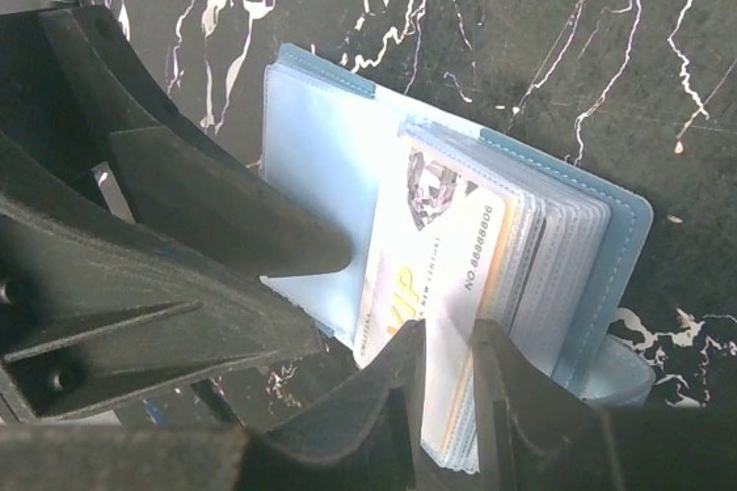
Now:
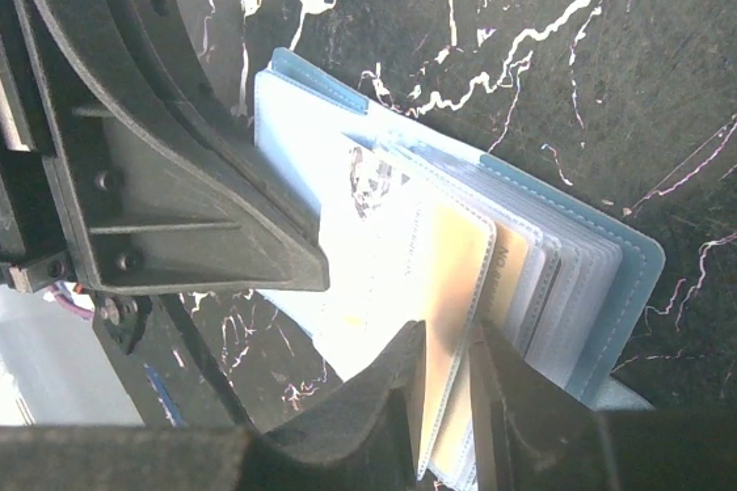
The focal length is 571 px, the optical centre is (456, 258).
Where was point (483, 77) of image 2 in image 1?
[392, 32]
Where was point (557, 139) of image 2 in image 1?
[454, 65]
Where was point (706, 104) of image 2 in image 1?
[555, 1]
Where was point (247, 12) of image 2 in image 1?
[207, 33]
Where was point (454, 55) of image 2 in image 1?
[368, 20]
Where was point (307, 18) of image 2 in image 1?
[254, 24]
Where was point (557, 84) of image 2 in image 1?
[447, 19]
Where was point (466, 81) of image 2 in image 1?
[380, 39]
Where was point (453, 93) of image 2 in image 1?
[371, 52]
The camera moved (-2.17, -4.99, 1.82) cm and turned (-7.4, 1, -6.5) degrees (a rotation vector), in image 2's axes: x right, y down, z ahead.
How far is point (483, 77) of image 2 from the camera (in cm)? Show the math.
Same point in image 1: (392, 32)
Lens distortion: small
Without the rotation = (392, 32) rotated by (7.4, -1, 6.5) degrees = (410, -66)
Disparity in y = -66 - 77 = -143 px
Pixels from centre = -66 - 258 = -324 px
Depth = (focal length × move down - pixels from centre × move ahead) / disparity = (571 × (-4.99) - (-324) × 1.82) / (-143) = (-2849.29 - (-589.68)) / (-143) = -2259.61 / (-143) = 15.8 cm
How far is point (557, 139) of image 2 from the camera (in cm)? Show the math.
Same point in image 1: (454, 65)
Lens distortion: small
Without the rotation = (454, 65) rotated by (7.4, -1, 6.5) degrees = (471, -21)
Disparity in y = -21 - 139 = -160 px
Pixels from centre = -21 - 258 = -279 px
Depth = (focal length × move down - pixels from centre × move ahead) / disparity = (571 × (-4.99) - (-279) × 1.82) / (-160) = (-2849.29 - (-507.78)) / (-160) = -2341.51 / (-160) = 14.6 cm
